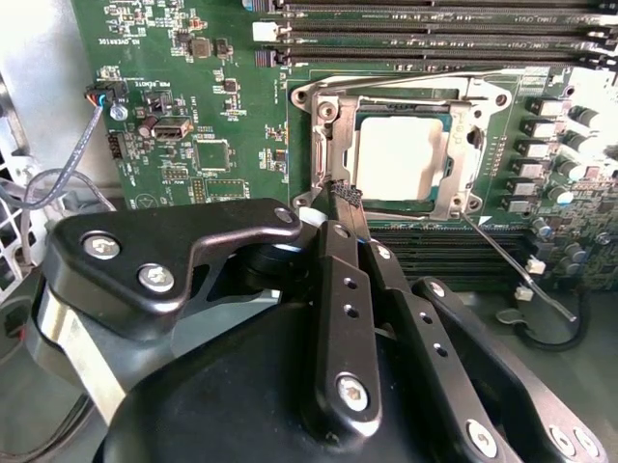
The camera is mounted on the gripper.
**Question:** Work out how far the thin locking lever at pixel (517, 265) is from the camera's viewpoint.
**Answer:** The thin locking lever at pixel (517, 265) sits about 21.1 centimetres away.

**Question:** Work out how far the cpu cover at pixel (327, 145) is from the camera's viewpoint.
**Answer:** The cpu cover at pixel (327, 145) sits about 18.6 centimetres away.

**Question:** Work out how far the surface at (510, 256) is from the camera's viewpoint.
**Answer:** The surface at (510, 256) sits about 22.2 centimetres away.

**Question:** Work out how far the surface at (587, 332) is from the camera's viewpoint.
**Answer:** The surface at (587, 332) sits about 21.7 centimetres away.

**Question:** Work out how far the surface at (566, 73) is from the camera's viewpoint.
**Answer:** The surface at (566, 73) sits about 17.3 centimetres away.

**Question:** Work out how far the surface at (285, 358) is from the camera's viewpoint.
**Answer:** The surface at (285, 358) sits about 7.4 centimetres away.

